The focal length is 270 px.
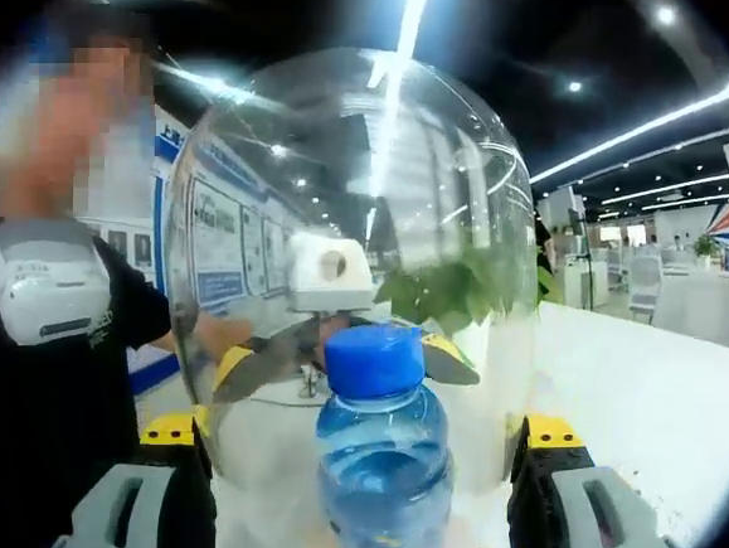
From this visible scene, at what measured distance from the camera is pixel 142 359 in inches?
50.26

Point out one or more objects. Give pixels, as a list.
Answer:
- dark shirt (38, 391)

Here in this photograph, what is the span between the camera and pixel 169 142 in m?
1.605

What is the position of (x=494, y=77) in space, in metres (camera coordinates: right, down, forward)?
(1.331, -2.034, 1.928)

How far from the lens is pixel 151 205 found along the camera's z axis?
1.461 m

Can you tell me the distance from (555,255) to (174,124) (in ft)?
16.940

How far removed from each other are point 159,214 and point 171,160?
1.743 feet

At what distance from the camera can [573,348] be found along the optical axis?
0.498 metres

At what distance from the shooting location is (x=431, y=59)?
1.866 m

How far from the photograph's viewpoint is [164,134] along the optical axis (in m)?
1.521

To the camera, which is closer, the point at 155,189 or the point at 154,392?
the point at 154,392

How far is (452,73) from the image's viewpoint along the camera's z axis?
6.587 feet

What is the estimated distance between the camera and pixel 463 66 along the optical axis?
1873mm

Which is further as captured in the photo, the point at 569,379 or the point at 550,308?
the point at 550,308

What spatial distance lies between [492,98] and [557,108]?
863 mm

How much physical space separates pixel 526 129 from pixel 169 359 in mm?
4549

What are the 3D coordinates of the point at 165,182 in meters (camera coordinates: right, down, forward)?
(-1.603, -0.765, 1.613)
